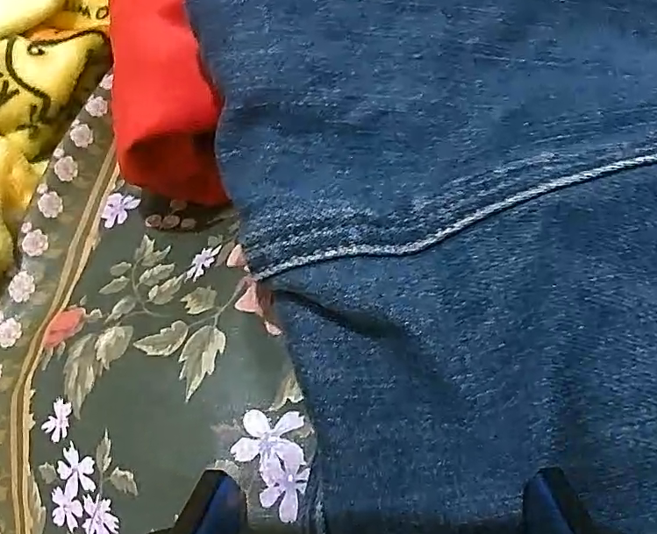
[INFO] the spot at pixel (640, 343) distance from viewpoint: 0.095 metres.
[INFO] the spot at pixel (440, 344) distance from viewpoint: 0.105 metres.
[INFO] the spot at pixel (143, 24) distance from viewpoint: 0.162 metres.
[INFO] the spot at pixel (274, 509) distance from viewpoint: 0.121 metres.
